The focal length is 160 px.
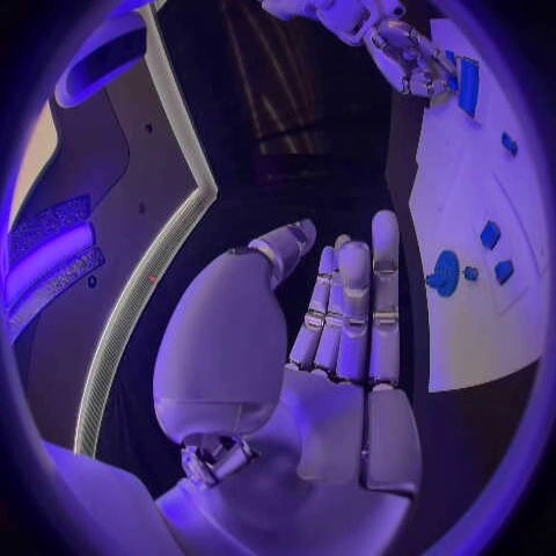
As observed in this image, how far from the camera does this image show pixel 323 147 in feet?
3.508

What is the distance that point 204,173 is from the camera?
4.110 ft

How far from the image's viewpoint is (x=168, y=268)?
1.141m

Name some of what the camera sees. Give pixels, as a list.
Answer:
- board [487,324]
- knob [446,275]

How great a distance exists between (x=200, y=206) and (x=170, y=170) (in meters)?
0.406

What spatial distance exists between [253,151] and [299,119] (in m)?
0.498

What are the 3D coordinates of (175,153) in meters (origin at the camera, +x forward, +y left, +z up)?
(0.992, 0.882, 0.833)

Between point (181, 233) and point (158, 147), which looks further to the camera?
point (181, 233)

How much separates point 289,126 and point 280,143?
14.0 centimetres

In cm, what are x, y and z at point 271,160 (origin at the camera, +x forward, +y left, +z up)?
(129.5, 8.5, 85.9)

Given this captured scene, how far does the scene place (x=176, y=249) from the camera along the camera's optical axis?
1.190 metres

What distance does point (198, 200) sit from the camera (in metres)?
1.332

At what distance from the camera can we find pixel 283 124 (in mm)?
1093

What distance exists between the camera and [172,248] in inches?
45.70

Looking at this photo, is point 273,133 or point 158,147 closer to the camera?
point 158,147

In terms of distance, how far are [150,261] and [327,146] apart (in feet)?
5.234

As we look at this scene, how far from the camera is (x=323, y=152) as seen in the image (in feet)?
3.570
